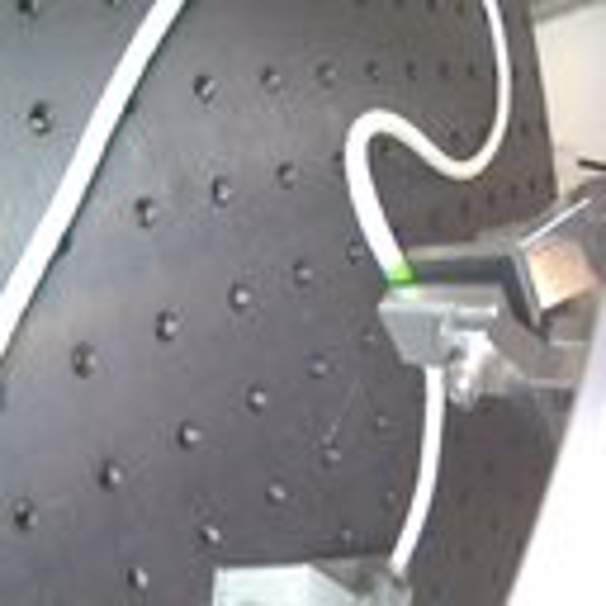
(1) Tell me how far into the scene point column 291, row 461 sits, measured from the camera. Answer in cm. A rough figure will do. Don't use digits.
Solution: sixteen centimetres
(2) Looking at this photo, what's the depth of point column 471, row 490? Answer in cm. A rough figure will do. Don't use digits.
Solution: twenty-two centimetres
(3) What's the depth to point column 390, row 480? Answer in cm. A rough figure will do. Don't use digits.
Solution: nineteen centimetres
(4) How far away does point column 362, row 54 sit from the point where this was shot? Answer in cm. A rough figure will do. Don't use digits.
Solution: eighteen centimetres
